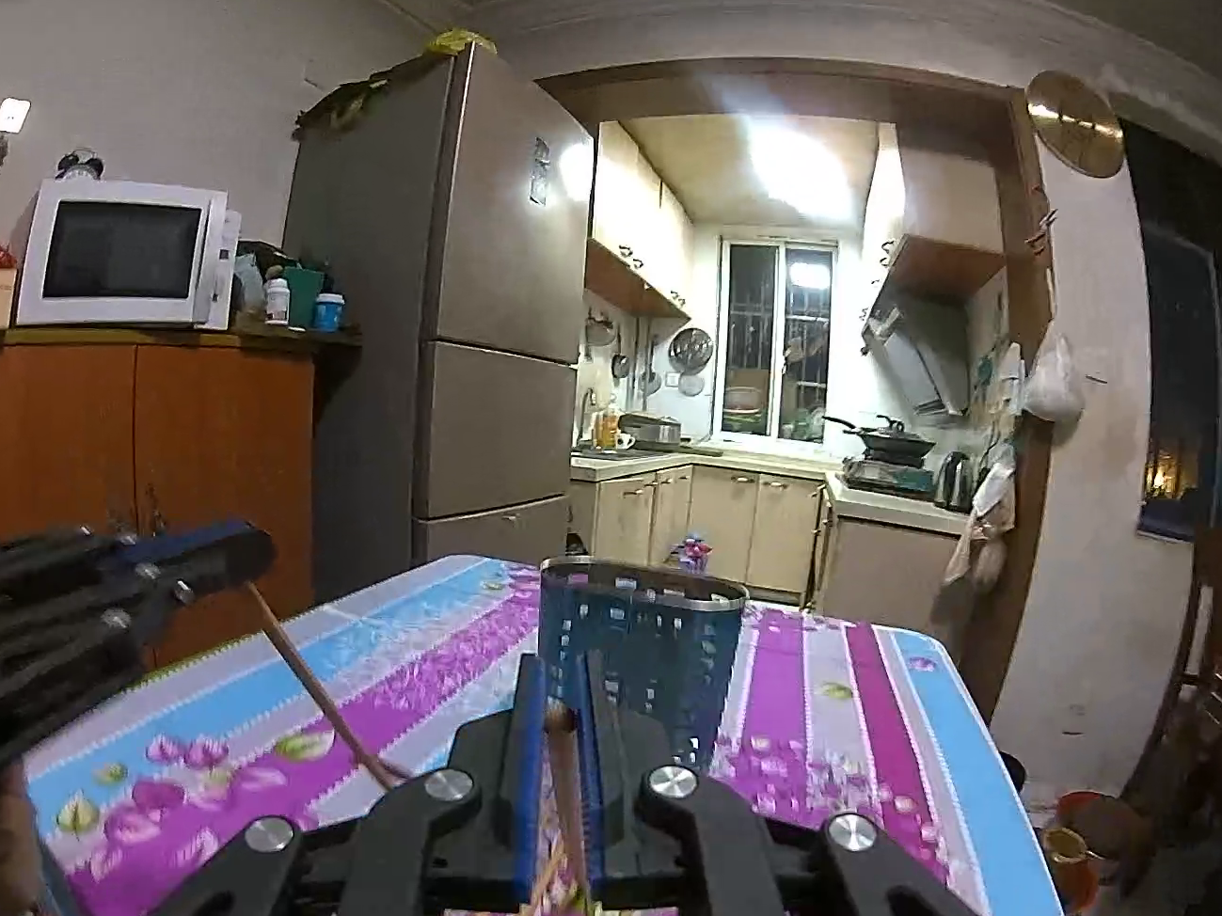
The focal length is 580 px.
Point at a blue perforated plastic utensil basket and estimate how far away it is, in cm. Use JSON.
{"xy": [664, 631], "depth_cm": 37.4}
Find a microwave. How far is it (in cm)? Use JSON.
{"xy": [116, 248], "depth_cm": 61.1}
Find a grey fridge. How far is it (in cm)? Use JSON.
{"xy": [445, 219], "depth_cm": 95.9}
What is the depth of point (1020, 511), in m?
1.163
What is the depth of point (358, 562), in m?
1.193
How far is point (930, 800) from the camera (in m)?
0.340
